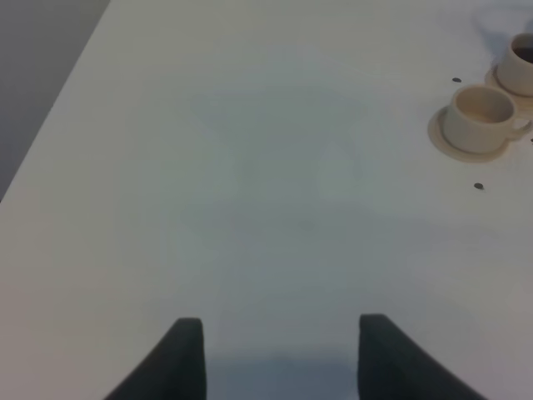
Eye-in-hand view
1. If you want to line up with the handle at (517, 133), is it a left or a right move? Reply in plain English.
The lateral correction needed for the handle at (517, 133) is to the right.
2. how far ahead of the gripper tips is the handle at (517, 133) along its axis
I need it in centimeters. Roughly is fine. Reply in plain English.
The gripper's remaining advance to be level with the handle at (517, 133) is 28 cm.
